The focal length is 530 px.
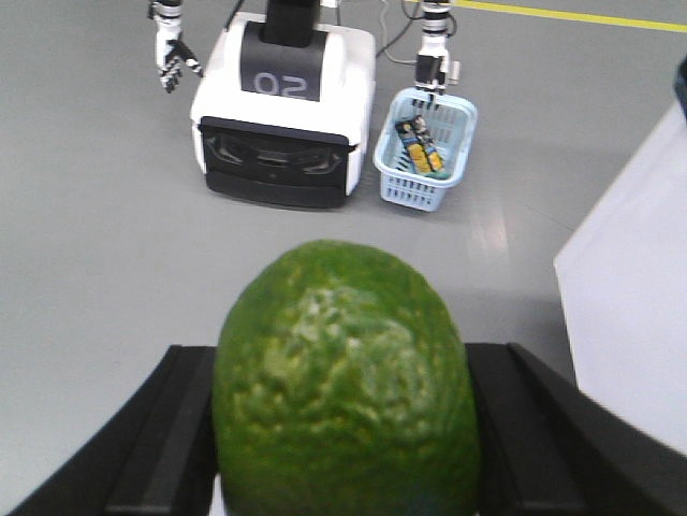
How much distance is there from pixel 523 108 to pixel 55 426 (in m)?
1.698

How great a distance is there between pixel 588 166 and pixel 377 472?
6.063 ft

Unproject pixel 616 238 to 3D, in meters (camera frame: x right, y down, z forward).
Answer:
(0.457, -0.010, 0.892)

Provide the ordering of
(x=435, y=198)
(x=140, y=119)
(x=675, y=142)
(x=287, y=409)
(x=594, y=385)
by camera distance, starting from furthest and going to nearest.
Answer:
(x=140, y=119), (x=435, y=198), (x=594, y=385), (x=675, y=142), (x=287, y=409)

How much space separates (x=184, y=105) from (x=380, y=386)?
6.059 feet

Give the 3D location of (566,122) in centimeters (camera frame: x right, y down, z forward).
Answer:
(77.5, -42.3, 185.2)

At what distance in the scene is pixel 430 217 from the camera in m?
1.571

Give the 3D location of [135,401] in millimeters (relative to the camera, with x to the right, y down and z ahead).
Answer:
(-39, 30, 102)

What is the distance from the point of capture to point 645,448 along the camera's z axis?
0.262 ft

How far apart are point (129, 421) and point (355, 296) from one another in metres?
0.046

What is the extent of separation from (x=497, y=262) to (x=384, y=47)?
39.74 inches

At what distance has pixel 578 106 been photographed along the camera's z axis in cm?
190.6

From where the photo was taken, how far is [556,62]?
205.4cm

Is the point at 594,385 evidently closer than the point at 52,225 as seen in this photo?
Yes

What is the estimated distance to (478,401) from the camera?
10.1 cm

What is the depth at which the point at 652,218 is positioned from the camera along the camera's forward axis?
80.3 centimetres

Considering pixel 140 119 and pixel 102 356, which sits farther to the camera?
pixel 140 119

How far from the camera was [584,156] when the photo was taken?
1.758 m

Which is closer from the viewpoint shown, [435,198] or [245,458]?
[245,458]

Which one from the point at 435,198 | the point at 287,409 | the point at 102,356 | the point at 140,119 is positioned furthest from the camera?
the point at 140,119

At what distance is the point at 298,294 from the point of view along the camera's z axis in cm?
9.7

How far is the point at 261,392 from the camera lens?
92 mm

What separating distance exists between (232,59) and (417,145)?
536 mm
